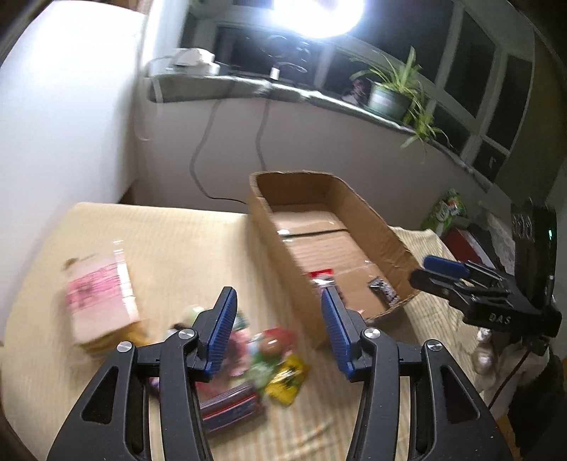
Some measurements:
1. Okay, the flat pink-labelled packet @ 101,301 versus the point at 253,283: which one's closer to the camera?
The flat pink-labelled packet @ 101,301
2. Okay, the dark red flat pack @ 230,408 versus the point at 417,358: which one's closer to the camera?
The point at 417,358
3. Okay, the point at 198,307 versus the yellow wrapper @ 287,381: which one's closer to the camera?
The yellow wrapper @ 287,381
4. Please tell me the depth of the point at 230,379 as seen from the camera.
16.6 cm
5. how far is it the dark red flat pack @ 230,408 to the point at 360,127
69.1 cm
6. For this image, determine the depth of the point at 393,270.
29.1 cm
